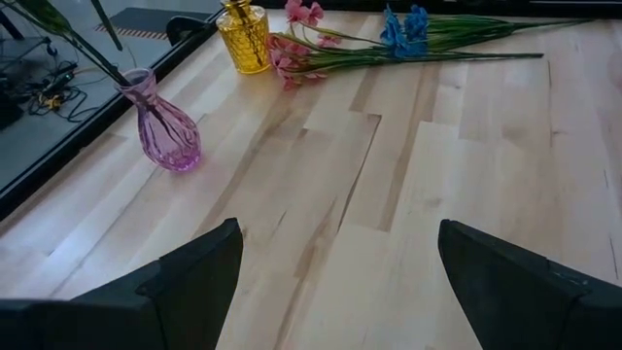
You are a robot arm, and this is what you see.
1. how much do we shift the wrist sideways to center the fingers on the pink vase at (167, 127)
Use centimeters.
16.1 centimeters left
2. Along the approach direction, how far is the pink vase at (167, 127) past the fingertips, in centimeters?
22.2 centimeters
